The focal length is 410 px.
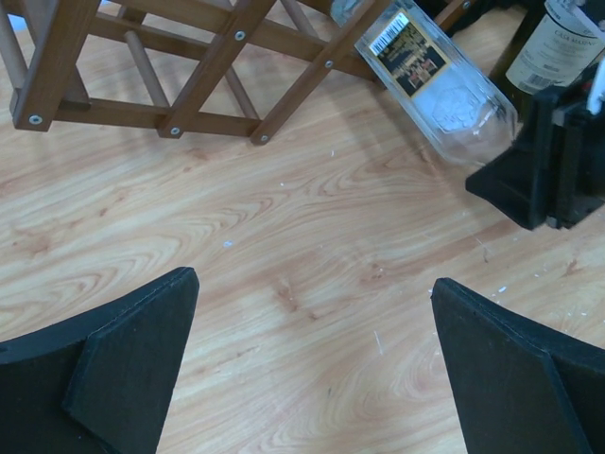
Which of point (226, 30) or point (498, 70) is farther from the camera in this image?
point (498, 70)

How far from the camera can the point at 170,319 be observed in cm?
12.6

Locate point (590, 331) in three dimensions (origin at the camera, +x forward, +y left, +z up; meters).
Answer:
(0.374, -0.273, -0.099)

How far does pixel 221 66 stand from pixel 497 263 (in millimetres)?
311

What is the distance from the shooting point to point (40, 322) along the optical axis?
39.5 centimetres

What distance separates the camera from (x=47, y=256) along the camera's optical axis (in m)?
0.415

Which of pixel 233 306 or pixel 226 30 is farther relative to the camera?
pixel 233 306

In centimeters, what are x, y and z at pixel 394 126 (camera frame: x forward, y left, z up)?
(44.6, -10.1, 11.1)

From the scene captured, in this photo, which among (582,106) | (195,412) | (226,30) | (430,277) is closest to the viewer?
(582,106)

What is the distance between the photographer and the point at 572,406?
66 millimetres

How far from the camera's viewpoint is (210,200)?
16.83 inches

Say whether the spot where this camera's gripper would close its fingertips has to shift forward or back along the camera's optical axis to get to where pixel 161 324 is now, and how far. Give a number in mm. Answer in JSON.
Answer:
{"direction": "back", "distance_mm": 31}

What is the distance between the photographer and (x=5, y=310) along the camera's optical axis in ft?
1.312

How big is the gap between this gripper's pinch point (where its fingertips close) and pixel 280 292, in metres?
0.252

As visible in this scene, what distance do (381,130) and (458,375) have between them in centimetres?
36.0

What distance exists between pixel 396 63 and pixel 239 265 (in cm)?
24.4

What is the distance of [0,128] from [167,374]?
0.473m

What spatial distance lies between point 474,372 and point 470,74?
31.3 cm

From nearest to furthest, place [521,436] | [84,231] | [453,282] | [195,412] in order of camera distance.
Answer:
1. [521,436]
2. [453,282]
3. [195,412]
4. [84,231]

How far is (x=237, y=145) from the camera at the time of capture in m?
0.445

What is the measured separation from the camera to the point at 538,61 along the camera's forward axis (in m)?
0.360

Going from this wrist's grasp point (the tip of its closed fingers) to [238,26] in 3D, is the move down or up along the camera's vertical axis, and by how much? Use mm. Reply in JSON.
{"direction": "up", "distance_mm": 160}

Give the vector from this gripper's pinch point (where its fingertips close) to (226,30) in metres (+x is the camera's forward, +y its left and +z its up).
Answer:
(0.140, 0.058, 0.158)

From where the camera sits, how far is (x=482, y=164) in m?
0.358

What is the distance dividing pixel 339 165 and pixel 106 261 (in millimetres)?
257

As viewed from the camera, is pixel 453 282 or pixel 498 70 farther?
pixel 498 70

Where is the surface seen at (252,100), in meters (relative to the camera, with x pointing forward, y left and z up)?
(0.462, 0.055, 0.142)
